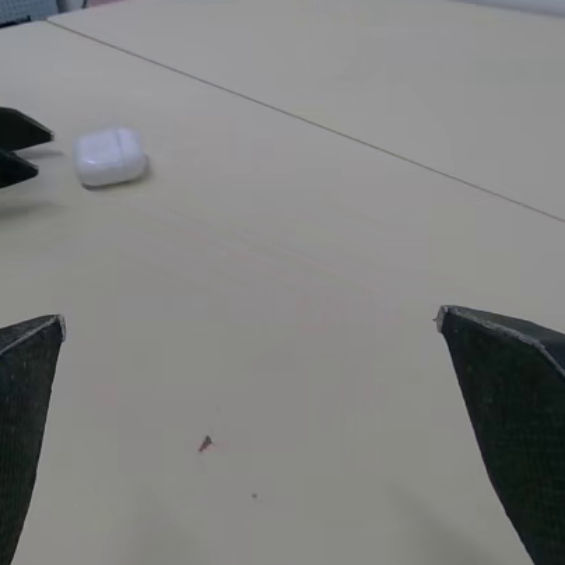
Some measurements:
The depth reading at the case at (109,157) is 344 mm.
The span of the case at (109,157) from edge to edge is 44 mm.
